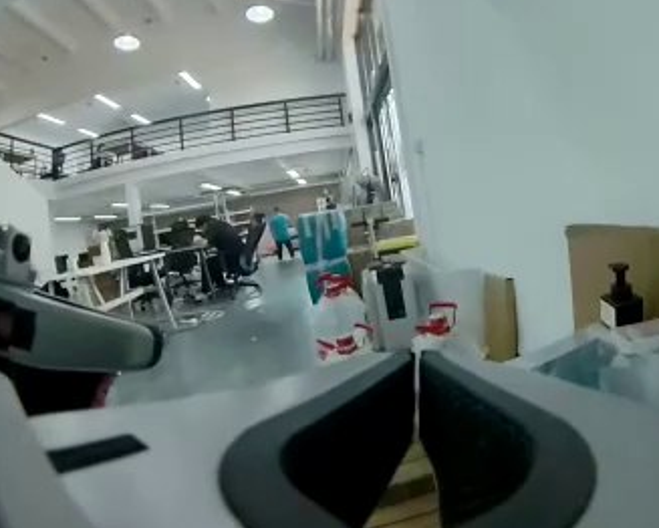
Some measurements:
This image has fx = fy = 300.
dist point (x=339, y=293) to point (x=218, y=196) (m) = 5.68
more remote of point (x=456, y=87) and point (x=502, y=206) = point (x=456, y=87)
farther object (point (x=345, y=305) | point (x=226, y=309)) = point (x=226, y=309)
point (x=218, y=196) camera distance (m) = 6.39
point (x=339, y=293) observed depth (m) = 1.44
